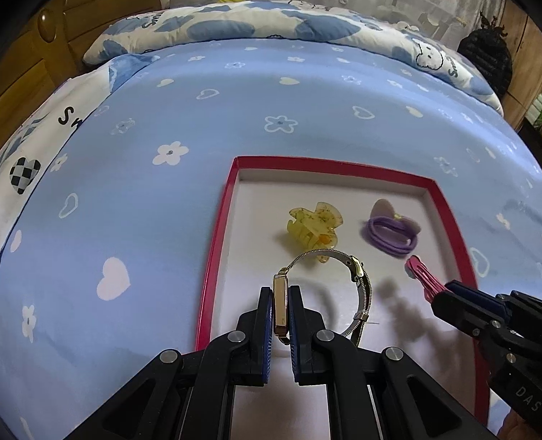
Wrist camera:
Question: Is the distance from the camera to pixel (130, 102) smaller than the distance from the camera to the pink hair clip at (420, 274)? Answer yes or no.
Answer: no

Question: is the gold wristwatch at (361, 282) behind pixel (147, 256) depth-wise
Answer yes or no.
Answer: no

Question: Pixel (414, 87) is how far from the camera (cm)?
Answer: 42.6 cm

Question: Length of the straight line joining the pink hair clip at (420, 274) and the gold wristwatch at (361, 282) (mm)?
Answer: 52 mm

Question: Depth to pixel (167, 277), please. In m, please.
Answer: 0.156 m

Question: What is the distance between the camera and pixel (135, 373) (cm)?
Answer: 11.0 cm

